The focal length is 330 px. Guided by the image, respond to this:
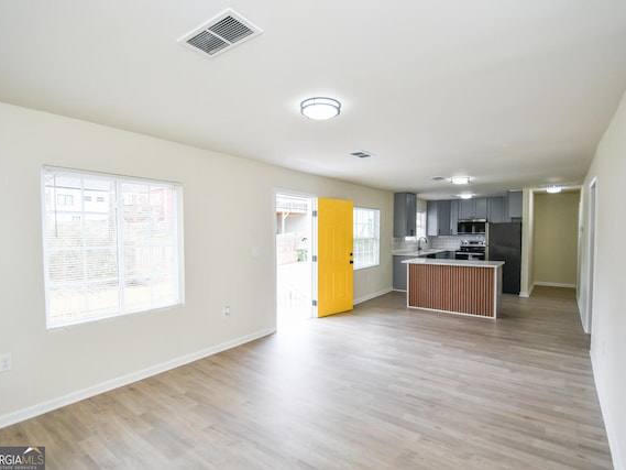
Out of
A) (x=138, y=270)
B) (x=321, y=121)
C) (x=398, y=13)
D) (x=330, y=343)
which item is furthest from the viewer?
(x=330, y=343)

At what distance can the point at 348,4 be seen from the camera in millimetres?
1399

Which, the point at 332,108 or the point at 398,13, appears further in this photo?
the point at 332,108

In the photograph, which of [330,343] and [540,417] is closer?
[540,417]

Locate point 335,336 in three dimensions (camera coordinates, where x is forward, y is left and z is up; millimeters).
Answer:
(4619, -322, -1437)

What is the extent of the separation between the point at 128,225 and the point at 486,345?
14.6 ft

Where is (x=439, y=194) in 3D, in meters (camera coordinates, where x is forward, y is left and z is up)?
(8.36, -3.31, 1.06)

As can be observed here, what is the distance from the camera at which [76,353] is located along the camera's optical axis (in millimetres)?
2958

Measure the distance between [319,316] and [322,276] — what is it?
2.23ft

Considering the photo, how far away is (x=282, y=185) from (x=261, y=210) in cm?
59

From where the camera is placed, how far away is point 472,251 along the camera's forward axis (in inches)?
348

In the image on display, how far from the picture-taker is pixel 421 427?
7.96ft

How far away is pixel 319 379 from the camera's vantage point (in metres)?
3.28

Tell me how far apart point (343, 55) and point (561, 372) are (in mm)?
3767

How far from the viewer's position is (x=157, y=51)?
181cm

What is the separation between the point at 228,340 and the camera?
4.22 metres

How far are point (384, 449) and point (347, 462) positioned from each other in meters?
0.29

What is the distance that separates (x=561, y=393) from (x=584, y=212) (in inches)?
134

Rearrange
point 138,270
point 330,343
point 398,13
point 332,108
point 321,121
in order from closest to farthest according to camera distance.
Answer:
point 398,13
point 332,108
point 321,121
point 138,270
point 330,343

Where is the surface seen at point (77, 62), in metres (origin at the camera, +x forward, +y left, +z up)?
(1.96, 1.36, 1.00)

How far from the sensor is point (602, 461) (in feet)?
6.59

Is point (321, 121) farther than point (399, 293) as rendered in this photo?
No

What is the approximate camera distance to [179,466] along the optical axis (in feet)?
6.90
